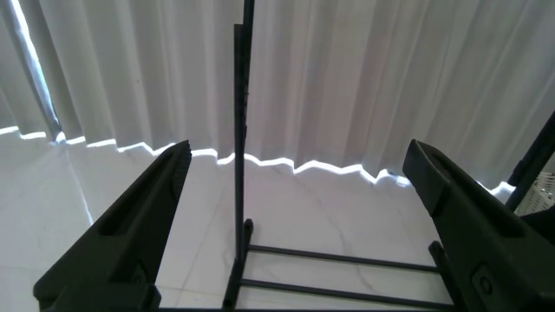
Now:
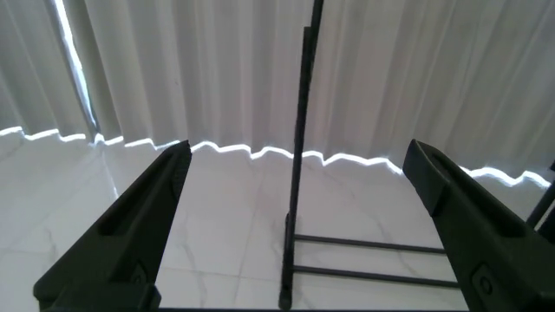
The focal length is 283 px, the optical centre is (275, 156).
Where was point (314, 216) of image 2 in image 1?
[275, 225]
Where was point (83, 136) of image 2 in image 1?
[44, 134]
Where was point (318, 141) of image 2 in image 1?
[289, 148]
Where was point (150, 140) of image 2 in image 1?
[114, 141]
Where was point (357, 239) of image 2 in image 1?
[316, 251]
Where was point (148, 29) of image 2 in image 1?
[109, 25]
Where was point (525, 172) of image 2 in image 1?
[502, 183]
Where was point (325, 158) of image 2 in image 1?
[296, 166]
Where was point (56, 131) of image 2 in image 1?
[16, 128]
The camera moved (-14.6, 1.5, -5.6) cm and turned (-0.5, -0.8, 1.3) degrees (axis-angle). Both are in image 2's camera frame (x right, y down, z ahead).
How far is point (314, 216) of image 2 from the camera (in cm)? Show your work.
In image 1: (275, 225)
Lens distortion: small
Corrected for the turn = (275, 225) rotated by (0.5, 0.8, -1.3) degrees = (280, 222)
Disparity in x = 280 - 314 = -34 px
Pixels from centre = 280 - 275 = 5 px
Depth = (focal length * move right - pixels from centre * move ahead) / disparity = (283 * (-14.6) - 5 * (-5.6)) / (-34) = (-4131.8 - (-28)) / (-34) = -4103.8 / (-34) = 120.7 cm
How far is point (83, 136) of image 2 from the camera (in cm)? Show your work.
In image 1: (44, 134)
Lens distortion: small
Corrected for the turn = (44, 134) rotated by (0.5, 0.8, -1.3) degrees = (50, 137)
Disparity in x = 50 - 83 = -33 px
Pixels from centre = 50 - 275 = -225 px
Depth = (focal length * move right - pixels from centre * move ahead) / disparity = (283 * (-14.6) - (-225) * (-5.6)) / (-33) = (-4131.8 - 1260) / (-33) = -5391.8 / (-33) = 163.4 cm
